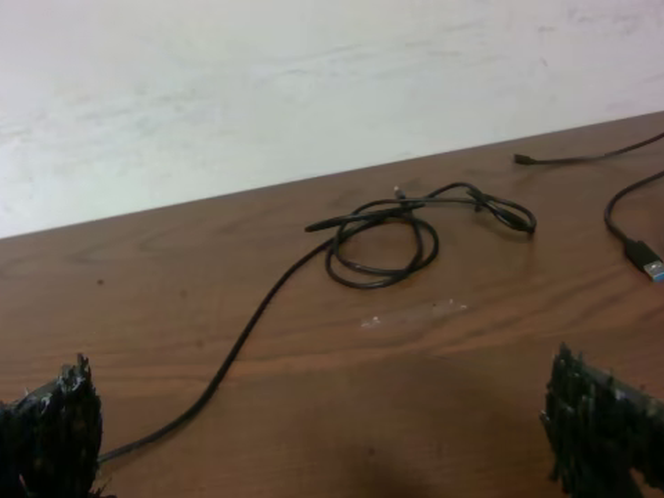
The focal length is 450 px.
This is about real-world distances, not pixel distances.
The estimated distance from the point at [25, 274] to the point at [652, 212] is 67 centimetres.
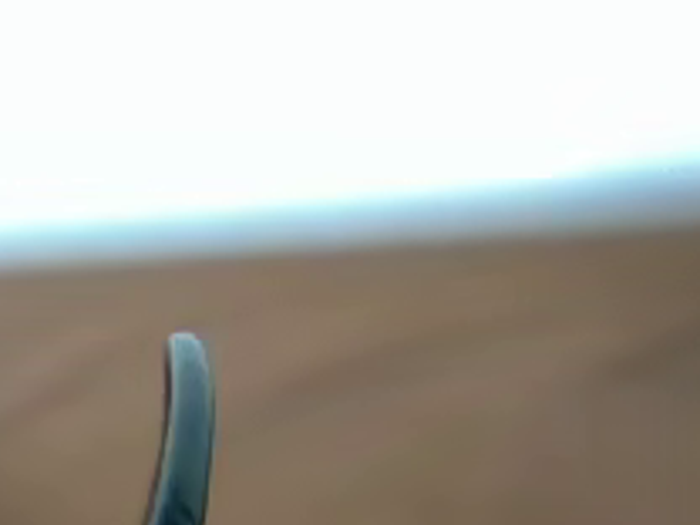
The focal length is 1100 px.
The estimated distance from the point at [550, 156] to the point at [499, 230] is 4 centimetres.
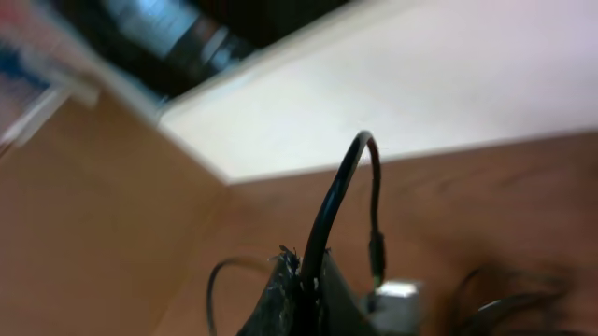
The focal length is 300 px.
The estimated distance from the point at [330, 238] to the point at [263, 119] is 35 centimetres.
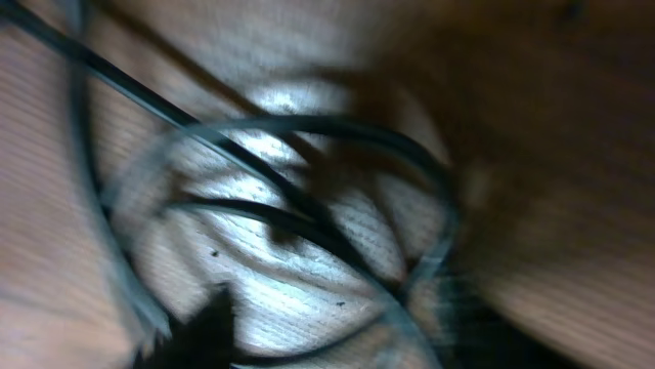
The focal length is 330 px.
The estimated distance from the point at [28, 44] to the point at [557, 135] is 14 centimetres.
